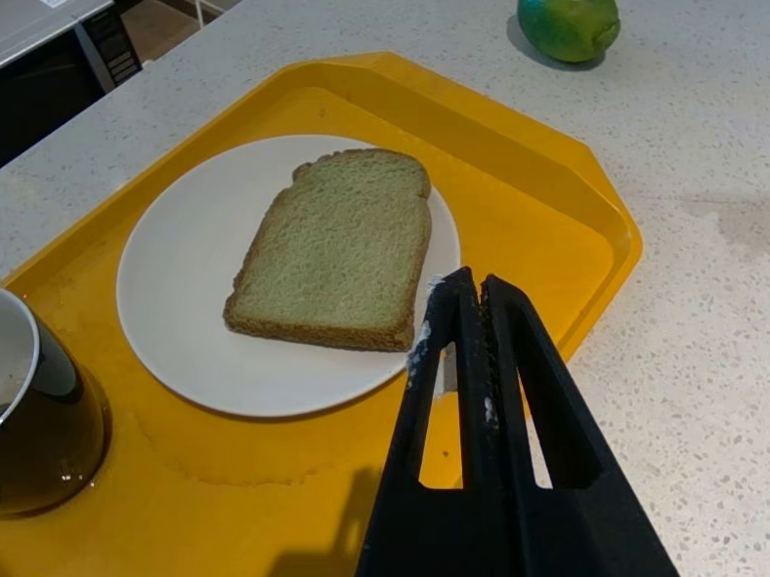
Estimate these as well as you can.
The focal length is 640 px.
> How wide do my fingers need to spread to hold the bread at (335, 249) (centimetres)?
10.0 centimetres
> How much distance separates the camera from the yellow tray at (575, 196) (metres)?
0.409 metres
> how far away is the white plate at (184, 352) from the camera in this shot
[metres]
0.350 metres
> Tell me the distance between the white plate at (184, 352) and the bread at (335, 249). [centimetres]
10.1 centimetres
